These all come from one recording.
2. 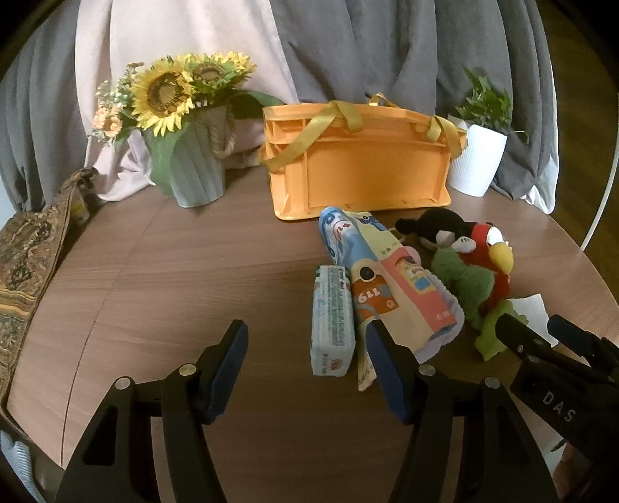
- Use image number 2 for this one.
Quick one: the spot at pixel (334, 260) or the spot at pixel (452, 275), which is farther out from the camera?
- I'd go with the spot at pixel (334, 260).
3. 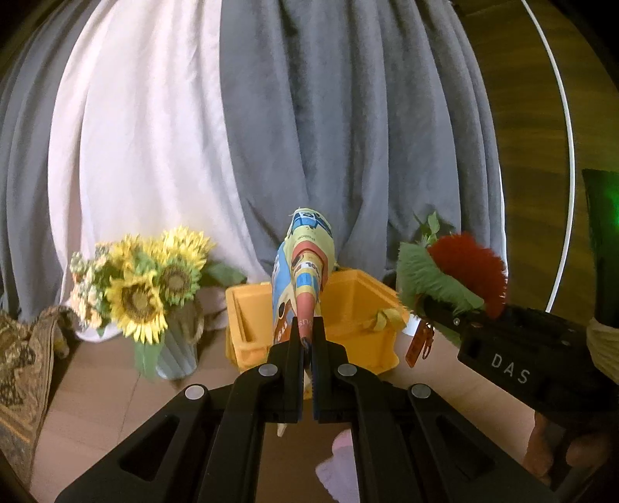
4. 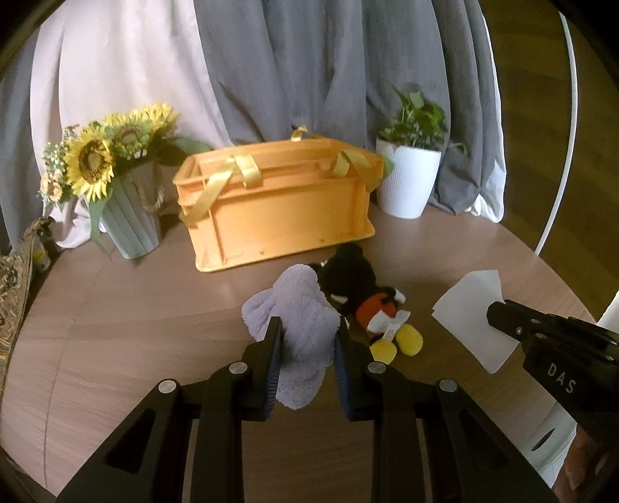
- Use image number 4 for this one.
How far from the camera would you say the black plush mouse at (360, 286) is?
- 25.2 centimetres from the camera.
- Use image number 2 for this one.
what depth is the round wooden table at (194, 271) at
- The depth is 25.9 centimetres.
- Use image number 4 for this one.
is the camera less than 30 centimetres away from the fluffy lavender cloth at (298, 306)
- Yep.
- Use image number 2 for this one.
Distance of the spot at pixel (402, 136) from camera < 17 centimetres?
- Nope.
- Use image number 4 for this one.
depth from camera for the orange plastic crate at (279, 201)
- Estimated at 30.0 centimetres.
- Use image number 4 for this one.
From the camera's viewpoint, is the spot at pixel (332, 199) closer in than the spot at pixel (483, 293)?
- Nope.
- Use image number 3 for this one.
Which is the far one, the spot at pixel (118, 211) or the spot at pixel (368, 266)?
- That's the spot at pixel (368, 266).
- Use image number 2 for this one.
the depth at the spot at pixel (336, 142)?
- It's about 25.1 centimetres away.
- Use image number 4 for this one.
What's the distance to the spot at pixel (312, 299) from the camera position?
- Around 11.6 centimetres.
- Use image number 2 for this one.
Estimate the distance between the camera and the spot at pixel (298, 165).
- About 26.4 centimetres.
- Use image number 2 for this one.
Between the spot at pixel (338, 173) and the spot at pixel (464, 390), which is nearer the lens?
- Going with the spot at pixel (464, 390).
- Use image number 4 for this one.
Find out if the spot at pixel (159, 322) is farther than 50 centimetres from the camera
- Nope.
